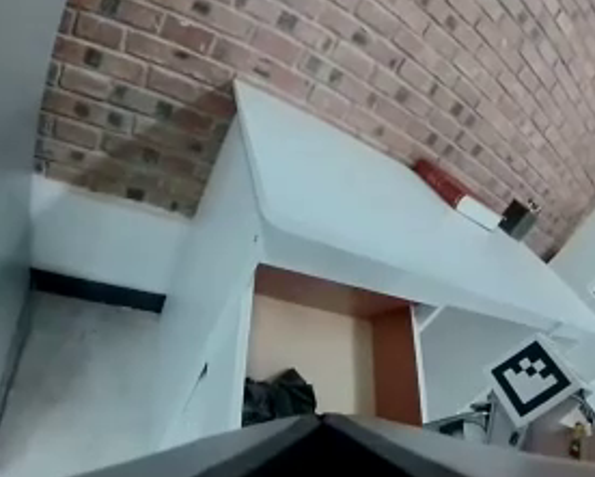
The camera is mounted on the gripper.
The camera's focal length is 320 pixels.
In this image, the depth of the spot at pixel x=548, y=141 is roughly 108.0 cm.
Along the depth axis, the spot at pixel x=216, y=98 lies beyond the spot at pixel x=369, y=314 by 18.9 cm.
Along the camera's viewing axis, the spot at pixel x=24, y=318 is 73.3 cm out.
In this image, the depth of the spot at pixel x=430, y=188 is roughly 86.8 cm.
